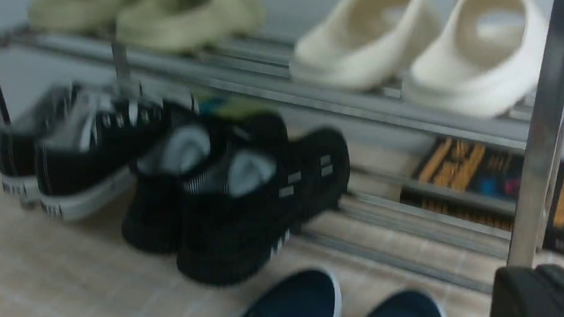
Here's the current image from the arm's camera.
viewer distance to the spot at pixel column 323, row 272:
21 inches
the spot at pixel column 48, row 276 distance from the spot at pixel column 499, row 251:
20 inches
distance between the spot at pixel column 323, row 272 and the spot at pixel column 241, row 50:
10 inches
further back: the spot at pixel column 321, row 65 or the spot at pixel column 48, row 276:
the spot at pixel column 48, row 276
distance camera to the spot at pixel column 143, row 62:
24 inches
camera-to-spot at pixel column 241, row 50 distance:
24 inches
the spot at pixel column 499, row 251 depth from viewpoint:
24 inches
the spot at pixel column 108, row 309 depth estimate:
24 inches
